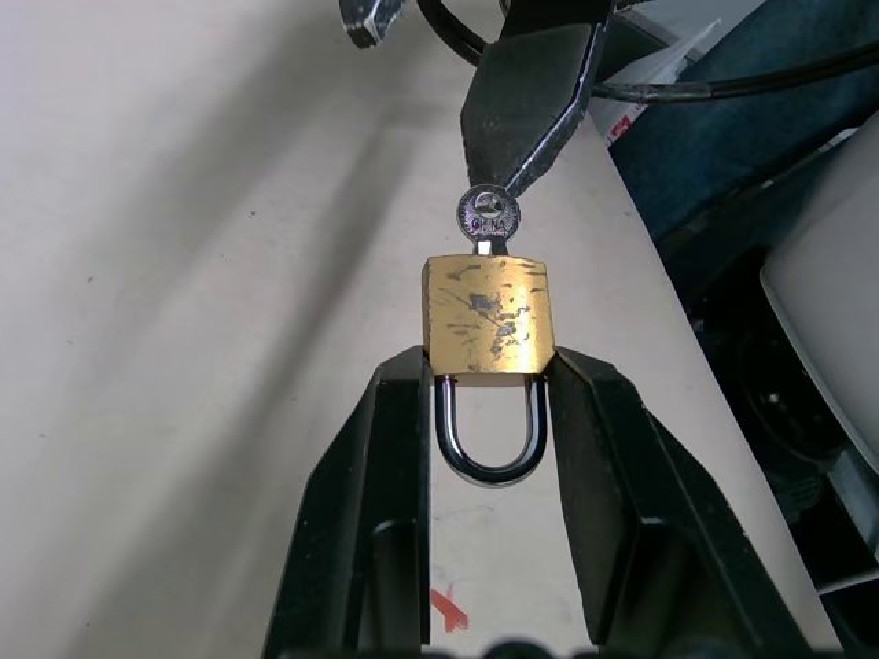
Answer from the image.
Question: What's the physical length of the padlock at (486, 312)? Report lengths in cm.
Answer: 5.4

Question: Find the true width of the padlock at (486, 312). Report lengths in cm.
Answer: 2.2

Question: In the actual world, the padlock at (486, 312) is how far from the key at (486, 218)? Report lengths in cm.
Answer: 2.1

